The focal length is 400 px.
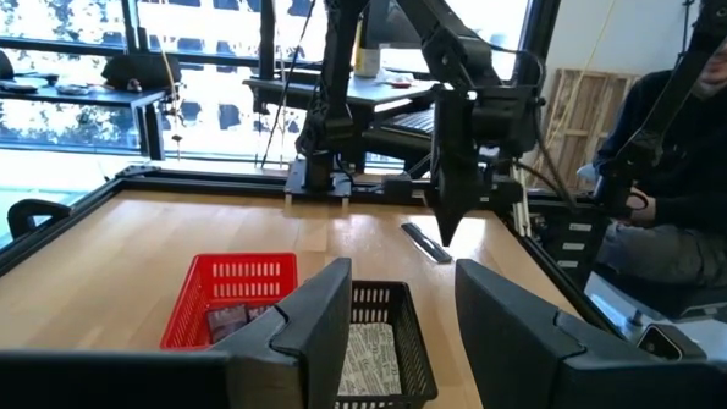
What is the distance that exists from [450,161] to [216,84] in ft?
8.906

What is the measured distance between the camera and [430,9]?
50.5cm

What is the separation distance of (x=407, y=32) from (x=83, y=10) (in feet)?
8.931

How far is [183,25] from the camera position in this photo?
268.8 cm

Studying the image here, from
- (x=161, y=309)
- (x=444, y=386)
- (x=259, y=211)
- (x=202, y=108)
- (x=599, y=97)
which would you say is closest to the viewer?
(x=444, y=386)

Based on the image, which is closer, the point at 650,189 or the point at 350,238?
the point at 350,238

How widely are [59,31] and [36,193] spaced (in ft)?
3.664

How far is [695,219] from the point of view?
3.558 feet

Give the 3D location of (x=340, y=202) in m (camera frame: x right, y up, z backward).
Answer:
(-0.045, 0.005, -0.766)

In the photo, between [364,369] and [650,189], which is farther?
[650,189]

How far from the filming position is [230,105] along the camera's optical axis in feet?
9.489

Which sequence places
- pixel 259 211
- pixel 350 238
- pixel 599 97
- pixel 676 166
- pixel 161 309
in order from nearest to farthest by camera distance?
pixel 161 309, pixel 350 238, pixel 259 211, pixel 676 166, pixel 599 97

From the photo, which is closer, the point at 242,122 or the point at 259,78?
the point at 259,78

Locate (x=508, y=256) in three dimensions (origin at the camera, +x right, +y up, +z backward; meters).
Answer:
(0.231, -0.084, -0.627)

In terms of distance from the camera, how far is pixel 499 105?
1.500ft

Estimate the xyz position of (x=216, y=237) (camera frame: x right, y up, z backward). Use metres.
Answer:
(-0.224, -0.050, -0.605)

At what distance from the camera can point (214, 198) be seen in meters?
0.734

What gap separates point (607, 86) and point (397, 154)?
124.29 inches

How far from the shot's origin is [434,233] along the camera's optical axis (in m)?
0.675

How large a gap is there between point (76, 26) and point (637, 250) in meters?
3.418

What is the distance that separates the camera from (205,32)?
2713 mm

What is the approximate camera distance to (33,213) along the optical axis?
57.0cm

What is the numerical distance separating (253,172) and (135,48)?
2508 millimetres
